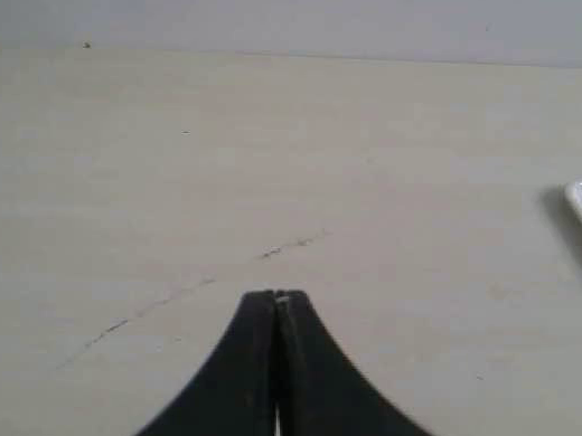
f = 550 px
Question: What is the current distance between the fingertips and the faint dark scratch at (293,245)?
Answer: 0.268 m

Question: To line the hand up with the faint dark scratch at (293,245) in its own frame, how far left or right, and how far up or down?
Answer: 0.016 m right, then 0.103 m down

